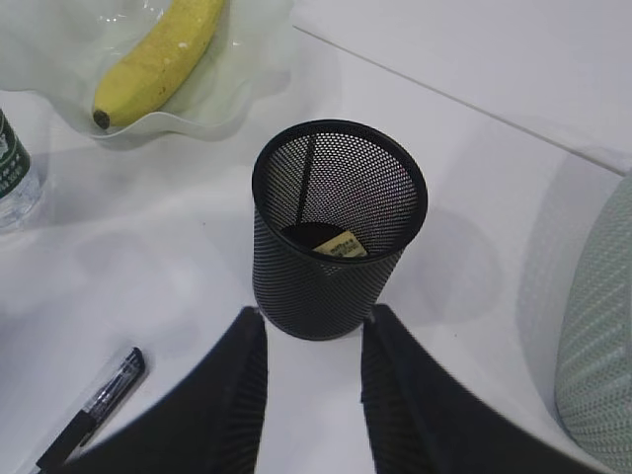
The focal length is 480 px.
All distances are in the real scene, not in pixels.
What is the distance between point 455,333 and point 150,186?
0.225m

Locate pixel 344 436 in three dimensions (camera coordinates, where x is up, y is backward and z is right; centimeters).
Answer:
(-11.7, -26.2, 1.4)

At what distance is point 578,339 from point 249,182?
0.227 metres

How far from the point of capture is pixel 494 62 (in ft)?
1.507

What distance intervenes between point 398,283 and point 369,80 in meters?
0.197

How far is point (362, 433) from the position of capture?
26.4 centimetres

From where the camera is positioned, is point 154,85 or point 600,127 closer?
point 154,85

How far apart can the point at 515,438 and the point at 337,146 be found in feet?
0.682

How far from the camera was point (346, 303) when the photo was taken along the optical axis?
0.810ft

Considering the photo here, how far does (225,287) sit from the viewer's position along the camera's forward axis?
300 millimetres

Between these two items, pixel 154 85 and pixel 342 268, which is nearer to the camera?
pixel 342 268

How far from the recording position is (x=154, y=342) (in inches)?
10.91

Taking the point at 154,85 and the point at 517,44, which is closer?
the point at 154,85

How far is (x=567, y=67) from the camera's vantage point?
0.467 meters

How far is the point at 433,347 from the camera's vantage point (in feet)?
0.971

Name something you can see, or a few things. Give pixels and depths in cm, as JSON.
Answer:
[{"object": "eraser", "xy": [343, 248], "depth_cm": 30.6}, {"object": "pen holder", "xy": [336, 227], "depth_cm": 32.3}]

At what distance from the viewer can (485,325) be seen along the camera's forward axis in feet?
1.011

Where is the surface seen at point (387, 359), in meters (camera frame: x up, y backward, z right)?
(-0.026, -0.090, 0.013)
